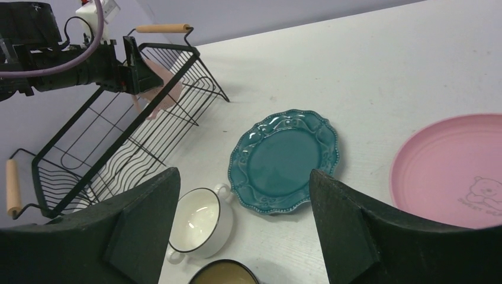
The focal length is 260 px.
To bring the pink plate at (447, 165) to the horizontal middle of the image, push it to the left.
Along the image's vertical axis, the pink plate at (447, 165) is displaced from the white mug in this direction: up.
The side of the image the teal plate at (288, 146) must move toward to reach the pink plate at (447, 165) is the right.
